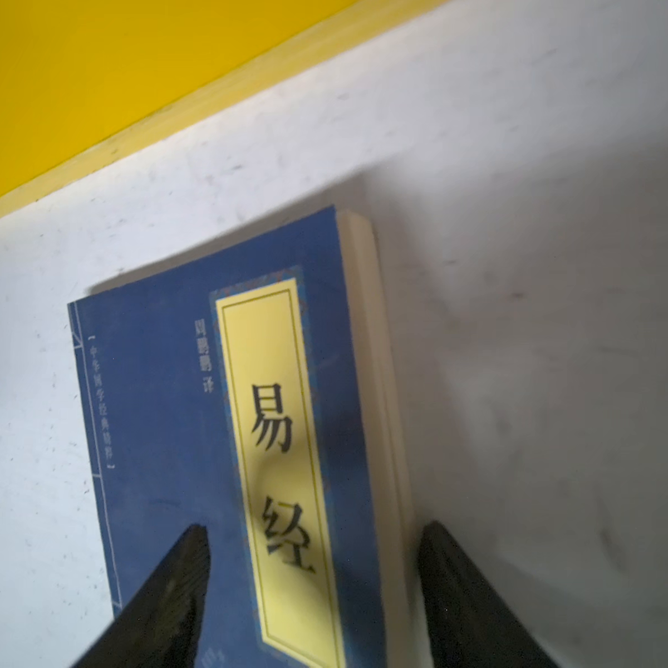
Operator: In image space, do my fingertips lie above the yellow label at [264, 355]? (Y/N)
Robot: N.
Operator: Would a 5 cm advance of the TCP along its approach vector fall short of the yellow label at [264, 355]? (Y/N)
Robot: N.
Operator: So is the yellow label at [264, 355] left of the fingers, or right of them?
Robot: For the yellow label at [264, 355], it's left.
